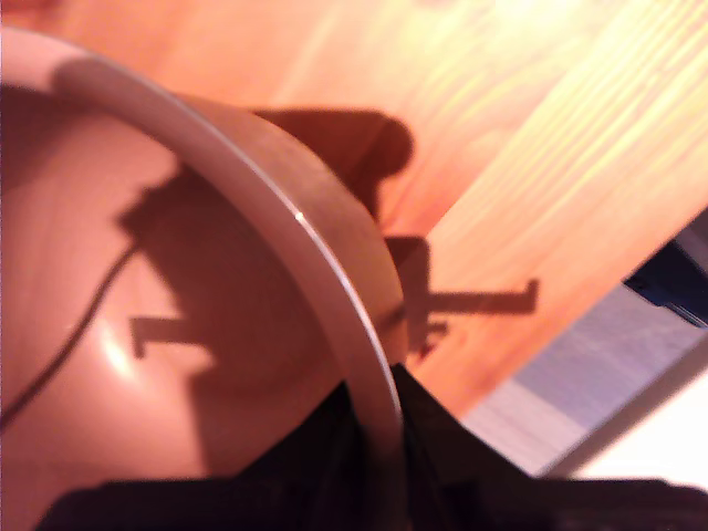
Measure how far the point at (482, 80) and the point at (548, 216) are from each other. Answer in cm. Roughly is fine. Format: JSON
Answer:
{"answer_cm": 6}
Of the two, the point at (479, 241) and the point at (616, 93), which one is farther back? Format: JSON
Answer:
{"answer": "point at (479, 241)"}
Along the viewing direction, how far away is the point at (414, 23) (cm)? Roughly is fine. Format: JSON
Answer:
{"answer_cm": 19}
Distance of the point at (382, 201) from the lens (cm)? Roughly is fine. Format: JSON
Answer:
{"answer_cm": 22}
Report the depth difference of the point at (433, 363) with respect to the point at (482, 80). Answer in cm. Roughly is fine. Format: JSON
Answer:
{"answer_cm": 6}
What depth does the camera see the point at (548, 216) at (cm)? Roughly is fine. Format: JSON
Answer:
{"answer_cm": 22}
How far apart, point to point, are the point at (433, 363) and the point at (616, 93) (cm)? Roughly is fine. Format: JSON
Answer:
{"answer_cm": 15}
